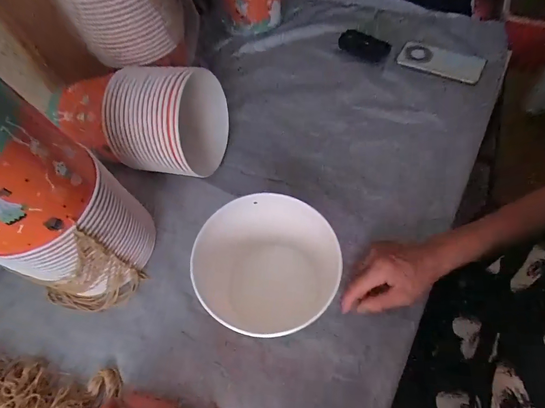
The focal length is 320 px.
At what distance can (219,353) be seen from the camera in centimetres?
42.4

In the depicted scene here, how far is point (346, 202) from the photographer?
526mm

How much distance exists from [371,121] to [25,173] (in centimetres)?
53.8

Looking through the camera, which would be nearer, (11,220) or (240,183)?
(11,220)

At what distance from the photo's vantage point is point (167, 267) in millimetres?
495

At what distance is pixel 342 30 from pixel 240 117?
1.168ft

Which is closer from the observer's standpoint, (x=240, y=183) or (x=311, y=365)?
(x=311, y=365)

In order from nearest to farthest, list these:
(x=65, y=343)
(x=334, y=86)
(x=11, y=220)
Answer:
(x=11, y=220) < (x=65, y=343) < (x=334, y=86)

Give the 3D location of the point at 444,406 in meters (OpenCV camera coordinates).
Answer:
(0.204, 0.240, 0.373)

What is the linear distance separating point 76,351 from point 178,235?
0.210m

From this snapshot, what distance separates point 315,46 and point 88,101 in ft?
1.561

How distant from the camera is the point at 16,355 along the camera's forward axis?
17.61 inches

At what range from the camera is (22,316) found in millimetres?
473

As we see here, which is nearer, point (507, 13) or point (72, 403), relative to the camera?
point (72, 403)

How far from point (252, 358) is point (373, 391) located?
0.518 feet

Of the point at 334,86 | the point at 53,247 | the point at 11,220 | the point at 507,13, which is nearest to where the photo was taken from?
the point at 11,220

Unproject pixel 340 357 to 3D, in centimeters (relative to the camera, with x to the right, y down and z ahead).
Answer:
(9.0, 20.2, 41.6)

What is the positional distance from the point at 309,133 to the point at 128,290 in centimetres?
40.8

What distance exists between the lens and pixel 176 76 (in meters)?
0.449

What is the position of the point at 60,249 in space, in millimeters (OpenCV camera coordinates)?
(-239, 51, 354)

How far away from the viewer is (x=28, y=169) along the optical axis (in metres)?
0.289

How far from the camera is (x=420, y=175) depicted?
54.9 cm

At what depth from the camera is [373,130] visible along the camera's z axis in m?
0.597
